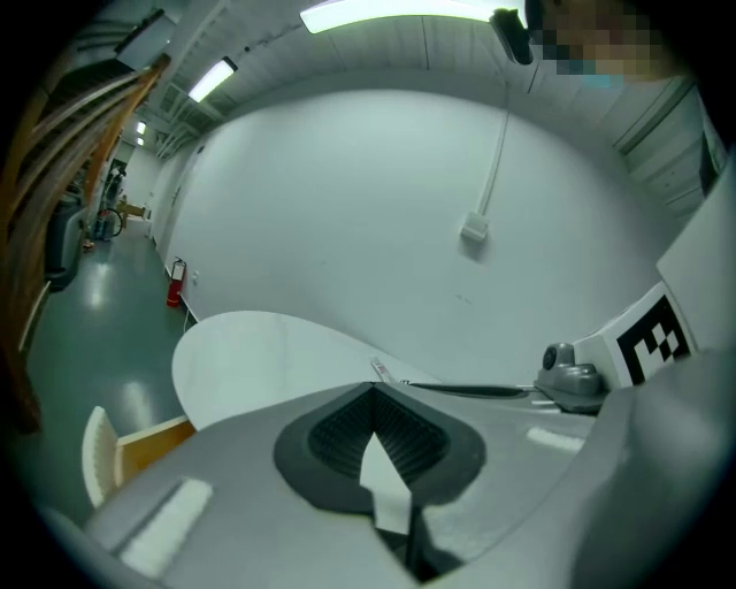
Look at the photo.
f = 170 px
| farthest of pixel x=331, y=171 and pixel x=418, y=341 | pixel x=331, y=171 |
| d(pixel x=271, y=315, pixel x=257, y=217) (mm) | 744 |
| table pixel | x=265, y=362 |
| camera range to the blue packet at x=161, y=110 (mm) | Not in view |
